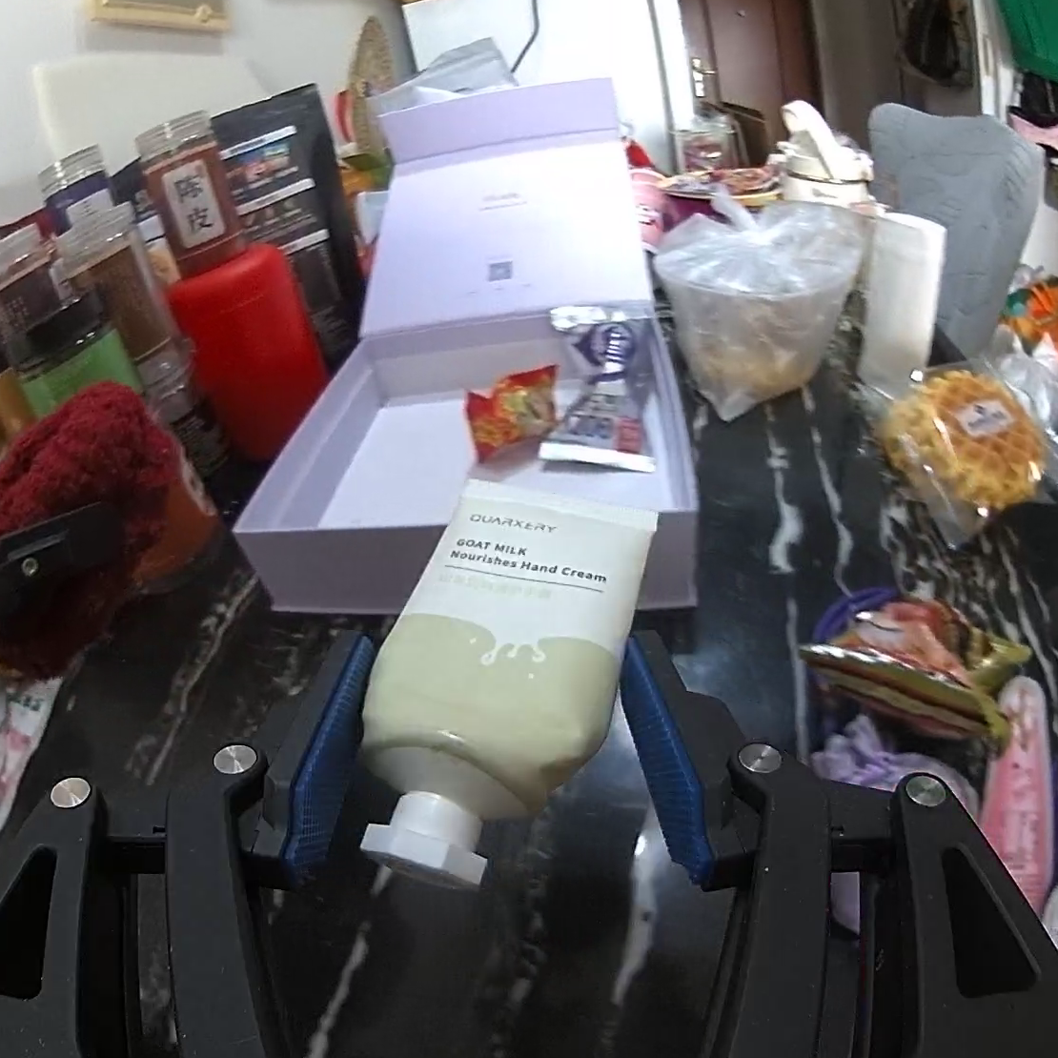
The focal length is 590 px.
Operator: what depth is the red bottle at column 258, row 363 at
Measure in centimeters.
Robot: 38.8 cm
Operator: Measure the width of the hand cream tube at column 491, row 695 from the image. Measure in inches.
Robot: 1.8 in
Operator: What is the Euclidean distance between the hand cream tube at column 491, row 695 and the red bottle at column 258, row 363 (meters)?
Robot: 0.355 m
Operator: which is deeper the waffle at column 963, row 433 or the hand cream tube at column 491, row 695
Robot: The waffle
